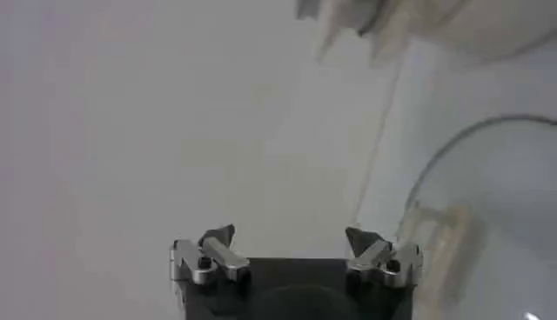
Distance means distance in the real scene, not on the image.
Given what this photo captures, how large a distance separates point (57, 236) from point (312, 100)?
2.211 ft

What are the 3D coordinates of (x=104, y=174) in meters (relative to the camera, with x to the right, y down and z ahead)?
(-0.391, 0.032, 0.650)

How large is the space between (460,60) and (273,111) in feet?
1.144

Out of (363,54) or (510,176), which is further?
(363,54)

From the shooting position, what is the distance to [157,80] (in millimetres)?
612

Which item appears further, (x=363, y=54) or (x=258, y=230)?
(x=258, y=230)

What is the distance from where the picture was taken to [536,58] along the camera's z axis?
0.253 m

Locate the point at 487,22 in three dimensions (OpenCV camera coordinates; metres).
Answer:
(0.174, -0.114, 0.235)

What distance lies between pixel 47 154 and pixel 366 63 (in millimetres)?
731

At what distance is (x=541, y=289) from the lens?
208 millimetres

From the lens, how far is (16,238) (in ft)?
2.239

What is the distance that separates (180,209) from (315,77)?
0.418 metres

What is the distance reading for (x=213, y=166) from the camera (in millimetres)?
640

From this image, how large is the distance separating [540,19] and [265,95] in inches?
17.85

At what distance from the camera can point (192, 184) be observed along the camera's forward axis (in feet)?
2.124

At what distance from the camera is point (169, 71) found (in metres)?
0.609

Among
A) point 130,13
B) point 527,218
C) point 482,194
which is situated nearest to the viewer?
point 527,218

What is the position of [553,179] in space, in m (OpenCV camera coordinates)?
(0.205, 0.014, 0.212)

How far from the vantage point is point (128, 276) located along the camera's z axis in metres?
0.685

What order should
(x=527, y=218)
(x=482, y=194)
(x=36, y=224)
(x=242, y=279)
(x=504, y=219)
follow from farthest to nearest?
(x=36, y=224), (x=482, y=194), (x=504, y=219), (x=527, y=218), (x=242, y=279)

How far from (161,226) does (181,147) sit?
0.193 meters

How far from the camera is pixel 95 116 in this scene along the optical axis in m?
0.628
